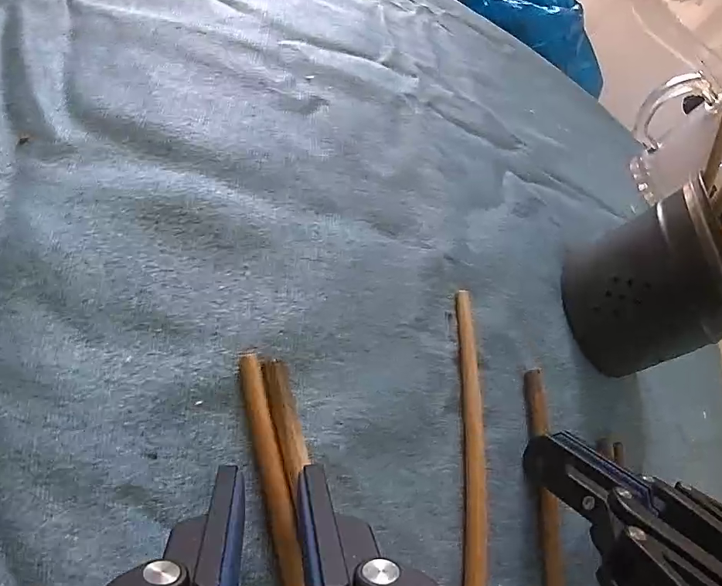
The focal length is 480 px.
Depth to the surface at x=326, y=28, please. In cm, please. roughly 24.7 centimetres
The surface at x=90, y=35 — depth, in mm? roughly 164 millimetres
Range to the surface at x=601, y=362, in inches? roughly 9.1 inches
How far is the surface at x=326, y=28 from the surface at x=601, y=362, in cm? roughly 23.7 centimetres
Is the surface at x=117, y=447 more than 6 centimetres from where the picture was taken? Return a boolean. true
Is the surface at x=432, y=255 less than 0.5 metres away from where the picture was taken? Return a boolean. true
